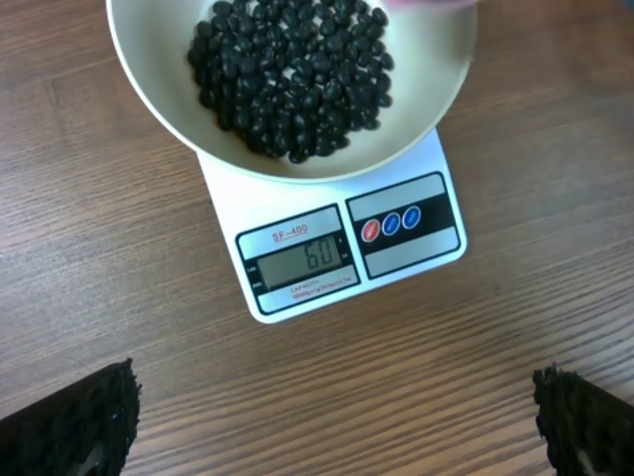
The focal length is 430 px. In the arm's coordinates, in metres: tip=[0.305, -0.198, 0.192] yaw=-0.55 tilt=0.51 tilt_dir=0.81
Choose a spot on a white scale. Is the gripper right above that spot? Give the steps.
White scale: pixel (350, 250)
Spot straight below the gripper: (313, 300)
Offset right in the picture ≈ 0.024 m
Offset up in the picture ≈ 0.032 m
Picture right, in the arm's axes = (cos(yaw), sin(yaw)) = (cos(-0.55), sin(-0.55)) = (0.853, -0.523)
Picture up, in the arm's axes = (-sin(yaw), cos(yaw)) = (0.523, 0.853)
Move = offset right × picture right + offset up × picture up = 0.024 × (0.853, -0.523) + 0.032 × (0.523, 0.853) = (0.037, 0.015) m
Goal = tip + move = (0.305, -0.198) + (0.037, 0.015) = (0.342, -0.183) m
Distance to move = √(0.037² + 0.015²) = 0.040 m
Lined up (within 0.02 m)? 0.040 ≥ 0.02, so no
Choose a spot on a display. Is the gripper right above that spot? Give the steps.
Display: pixel (307, 258)
Spot straight below the gripper: (313, 300)
Offset right in the picture ≈ -0.004 m
Offset up in the picture ≈ 0.027 m
Picture right, in the arm's axes = (cos(yaw), sin(yaw)) = (cos(-0.55), sin(-0.55)) = (0.853, -0.523)
Picture up, in the arm's axes = (-sin(yaw), cos(yaw)) = (0.523, 0.853)
Move = offset right × picture right + offset up × picture up = -0.004 × (0.853, -0.523) + 0.027 × (0.523, 0.853) = (0.011, 0.025) m
Goal = tip + move = (0.305, -0.198) + (0.011, 0.025) = (0.316, -0.173) m
Distance to move = √(0.011² + 0.025²) = 0.027 m
Lined up (within 0.02 m)? 0.027 ≥ 0.02, so no
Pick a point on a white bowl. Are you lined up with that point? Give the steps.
White bowl: pixel (433, 89)
Spot straight below the gripper: (313, 300)
Offset right in the picture ≈ 0.059 m
Offset up in the picture ≈ 0.116 m
Picture right, in the arm's axes = (cos(yaw), sin(yaw)) = (cos(-0.55), sin(-0.55)) = (0.853, -0.523)
Picture up, in the arm's axes = (-sin(yaw), cos(yaw)) = (0.523, 0.853)
Move = offset right × picture right + offset up × picture up = 0.059 × (0.853, -0.523) + 0.116 × (0.523, 0.853) = (0.111, 0.068) m
Goal = tip + move = (0.305, -0.198) + (0.111, 0.068) = (0.416, -0.130) m
Distance to move = √(0.111² + 0.068²) = 0.130 m
Lined up (within 0.02 m)? 0.130 ≥ 0.02, so no
